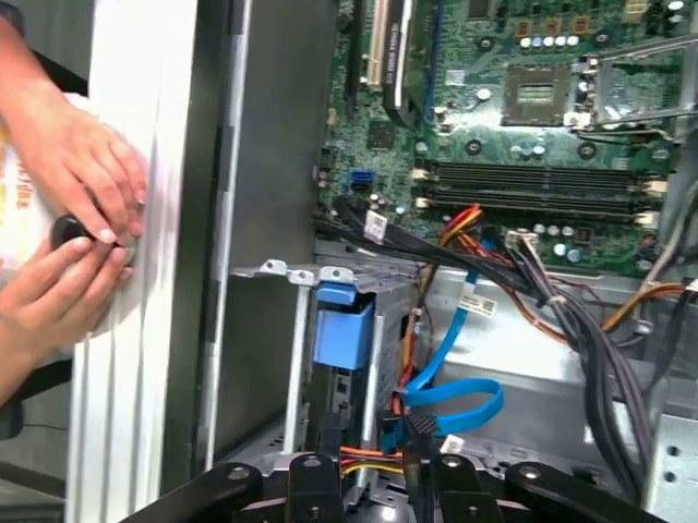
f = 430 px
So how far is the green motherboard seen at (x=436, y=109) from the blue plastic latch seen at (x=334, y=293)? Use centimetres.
I get 18.6cm.
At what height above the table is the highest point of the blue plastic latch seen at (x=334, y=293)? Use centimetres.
Its top is 16.3cm up.
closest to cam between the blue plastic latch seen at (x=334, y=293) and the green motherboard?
The blue plastic latch, by the look of it.
